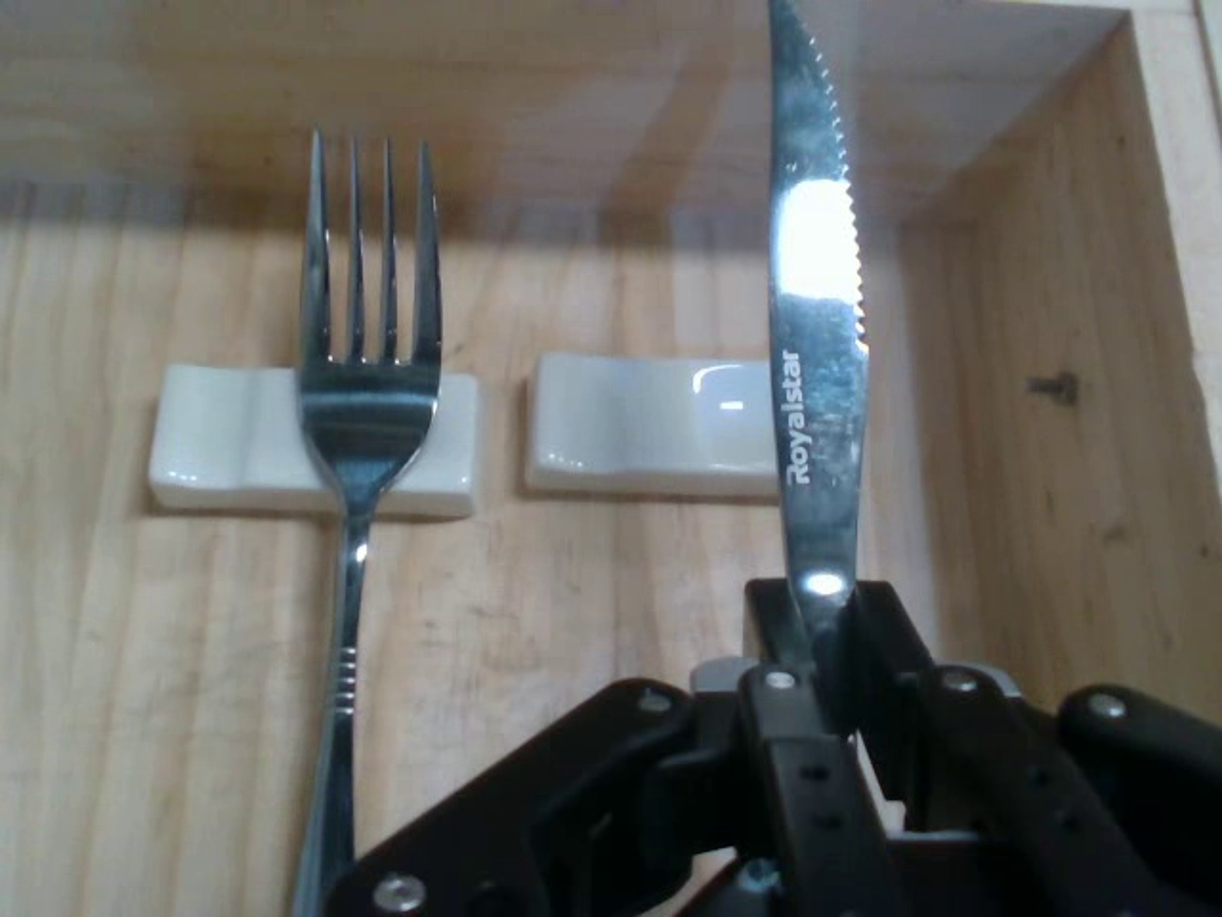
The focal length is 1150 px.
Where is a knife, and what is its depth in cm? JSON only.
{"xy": [816, 319], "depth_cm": 18.3}
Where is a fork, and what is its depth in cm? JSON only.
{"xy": [367, 409], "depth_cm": 26.8}
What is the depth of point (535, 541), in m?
0.28
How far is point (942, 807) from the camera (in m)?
0.13
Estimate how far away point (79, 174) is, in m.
0.30
